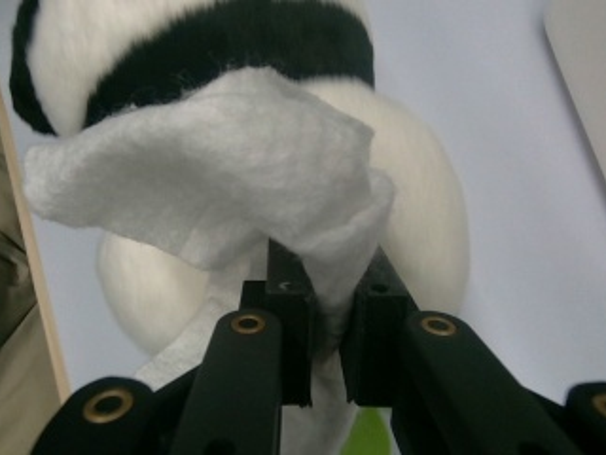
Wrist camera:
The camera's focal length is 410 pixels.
Which of the spot at 536,338 or the white wipe at 209,181 is the shorter distance from the camera?
white wipe at 209,181
Say the depth of the spot at 106,349. Give it in cm.
19.5
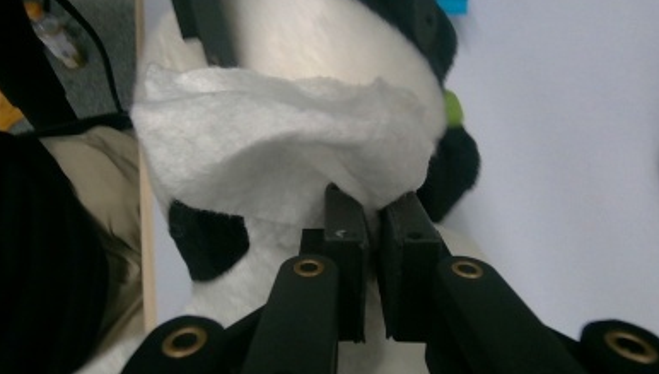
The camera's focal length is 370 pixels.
Which of the wipe at 284,147 or the panda at 309,28 is the shorter distance from the camera?
wipe
Say the depth of the spot at 193,122. Give it in cm.
8.3
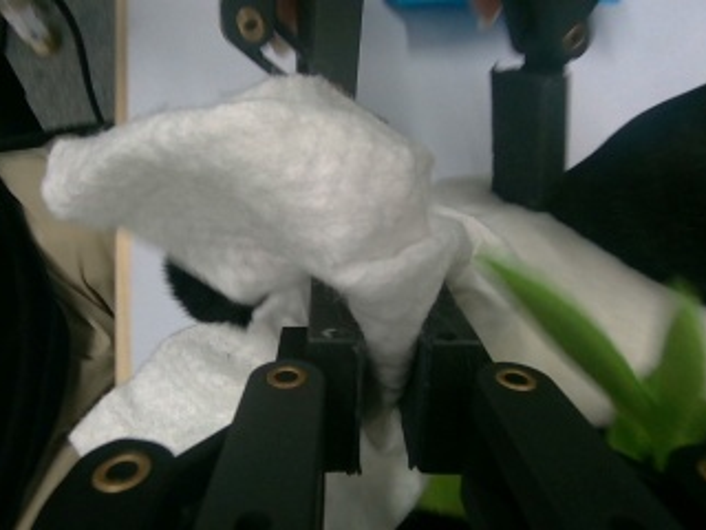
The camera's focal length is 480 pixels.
Which of the white wipe at 298,188 or the spot at 515,301 is the shorter distance from the camera?
white wipe at 298,188
Say the depth of the spot at 104,98. Give it in cm.
100.2
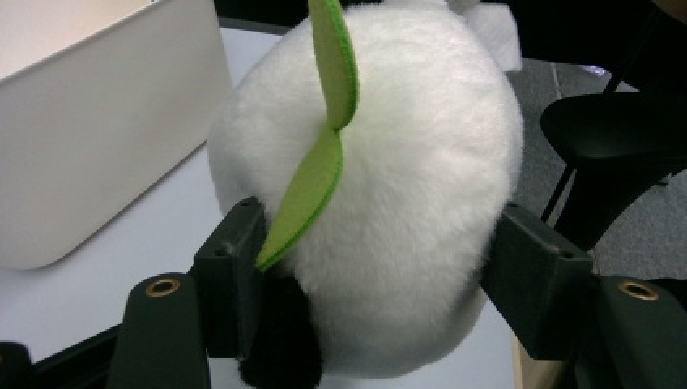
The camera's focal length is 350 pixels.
Which of the spot at 151,266 or the green felt leaf at 320,162 is the shorter distance from the camera?
green felt leaf at 320,162
Say the depth of the spot at 616,156. Give it in cm.
32.6
